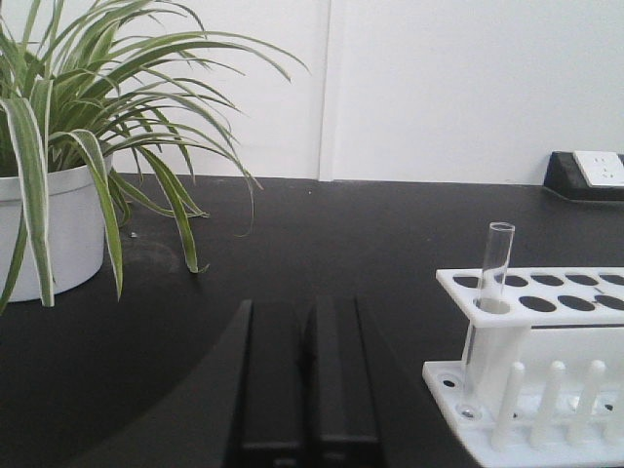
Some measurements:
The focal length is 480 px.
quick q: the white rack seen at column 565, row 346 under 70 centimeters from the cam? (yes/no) Yes
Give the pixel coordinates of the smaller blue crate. I can't see the smaller blue crate here.
